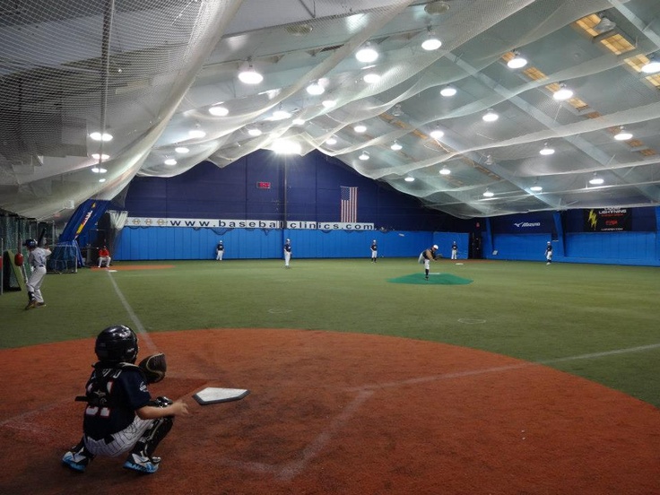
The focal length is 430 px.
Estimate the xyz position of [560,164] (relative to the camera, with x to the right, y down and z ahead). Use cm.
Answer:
(1344, -485, 2541)

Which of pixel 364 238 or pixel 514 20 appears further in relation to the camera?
pixel 364 238

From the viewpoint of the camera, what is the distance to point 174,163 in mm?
24047

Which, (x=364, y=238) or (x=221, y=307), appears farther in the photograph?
(x=364, y=238)

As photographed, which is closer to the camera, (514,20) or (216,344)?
(216,344)

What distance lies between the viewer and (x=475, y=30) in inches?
397

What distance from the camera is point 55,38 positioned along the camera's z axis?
5.07 metres

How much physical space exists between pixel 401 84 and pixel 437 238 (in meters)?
27.8

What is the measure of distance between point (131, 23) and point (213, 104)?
9.09 metres

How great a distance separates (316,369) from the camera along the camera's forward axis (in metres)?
5.97

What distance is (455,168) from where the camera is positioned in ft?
94.6

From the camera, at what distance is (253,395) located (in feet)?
16.3

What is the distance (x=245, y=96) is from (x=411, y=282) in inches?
374

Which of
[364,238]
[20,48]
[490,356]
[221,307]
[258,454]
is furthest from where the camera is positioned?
[364,238]

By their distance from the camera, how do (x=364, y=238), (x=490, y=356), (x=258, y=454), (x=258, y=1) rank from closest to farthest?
1. (x=258, y=454)
2. (x=490, y=356)
3. (x=258, y=1)
4. (x=364, y=238)

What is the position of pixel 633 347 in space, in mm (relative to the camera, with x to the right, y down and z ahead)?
(4997, 1646, 7156)

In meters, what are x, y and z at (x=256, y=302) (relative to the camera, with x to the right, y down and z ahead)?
(-2.03, 1.53, 12.09)

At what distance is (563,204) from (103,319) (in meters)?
32.0

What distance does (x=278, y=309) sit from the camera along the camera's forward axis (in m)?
10.9

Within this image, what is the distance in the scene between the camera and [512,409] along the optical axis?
15.0 ft

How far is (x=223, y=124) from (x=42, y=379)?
11412 millimetres

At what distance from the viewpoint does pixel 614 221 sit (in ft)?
107

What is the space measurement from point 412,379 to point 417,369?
0.42m
